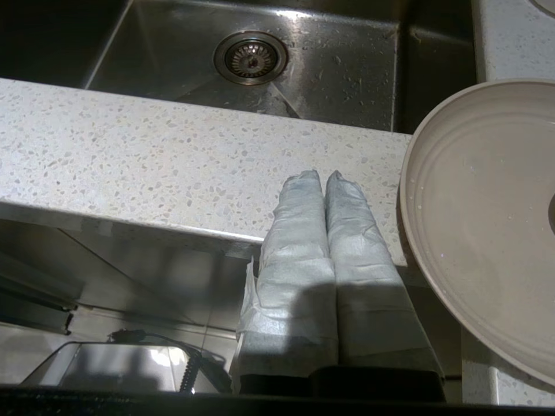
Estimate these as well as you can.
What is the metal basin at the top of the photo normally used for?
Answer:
It is a sink, normally used for washing dishes and other things with water.
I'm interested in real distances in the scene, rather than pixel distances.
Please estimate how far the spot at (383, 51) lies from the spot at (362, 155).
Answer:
41.2 centimeters.
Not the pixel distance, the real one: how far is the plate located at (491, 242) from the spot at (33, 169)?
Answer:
29.9 centimeters.
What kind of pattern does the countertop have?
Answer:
It is pale with many small grey and beige speckles.
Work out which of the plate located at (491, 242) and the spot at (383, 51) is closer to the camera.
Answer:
The plate located at (491, 242).
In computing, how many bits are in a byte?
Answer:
Eight bits
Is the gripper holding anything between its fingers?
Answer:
No, its two fingers are close together with nothing visible held between them.
